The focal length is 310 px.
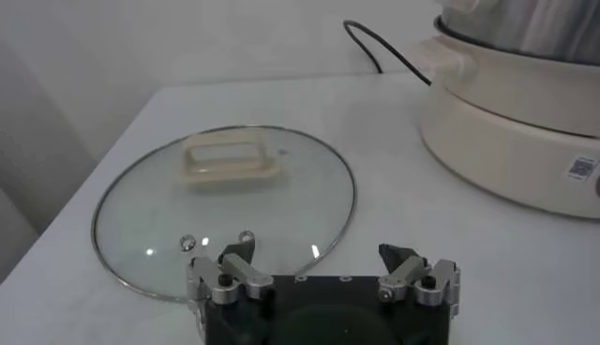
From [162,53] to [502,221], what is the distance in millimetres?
590

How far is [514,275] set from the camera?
0.25 m

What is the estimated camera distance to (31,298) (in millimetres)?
247

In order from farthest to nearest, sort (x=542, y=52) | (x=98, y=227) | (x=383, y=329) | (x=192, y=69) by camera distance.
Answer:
(x=192, y=69) > (x=98, y=227) > (x=542, y=52) > (x=383, y=329)

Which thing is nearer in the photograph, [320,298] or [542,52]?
[320,298]

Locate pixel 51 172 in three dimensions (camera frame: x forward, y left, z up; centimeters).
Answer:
(68.1, 55.4, 1.0)

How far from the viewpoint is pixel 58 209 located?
73.8 centimetres

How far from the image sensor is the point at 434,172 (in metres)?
0.37

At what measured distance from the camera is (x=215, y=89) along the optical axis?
584mm

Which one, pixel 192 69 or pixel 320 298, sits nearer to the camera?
pixel 320 298

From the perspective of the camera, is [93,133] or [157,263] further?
[93,133]

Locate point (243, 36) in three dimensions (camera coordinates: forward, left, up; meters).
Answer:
(0.565, 0.104, 0.259)

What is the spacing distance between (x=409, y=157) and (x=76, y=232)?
0.38m

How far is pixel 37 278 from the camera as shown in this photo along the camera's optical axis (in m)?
0.26

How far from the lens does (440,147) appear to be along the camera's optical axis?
1.200 ft

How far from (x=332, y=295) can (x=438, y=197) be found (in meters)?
0.23

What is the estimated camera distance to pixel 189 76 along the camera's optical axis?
0.59m

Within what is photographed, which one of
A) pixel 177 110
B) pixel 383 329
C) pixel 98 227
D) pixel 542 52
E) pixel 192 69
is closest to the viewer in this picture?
pixel 383 329

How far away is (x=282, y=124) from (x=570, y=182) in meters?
0.35

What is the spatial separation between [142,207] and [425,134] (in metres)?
0.35

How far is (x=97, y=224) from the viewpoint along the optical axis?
1.014ft

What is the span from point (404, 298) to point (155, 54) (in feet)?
1.96

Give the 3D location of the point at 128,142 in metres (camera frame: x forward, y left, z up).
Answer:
(0.448, 0.249, 0.052)
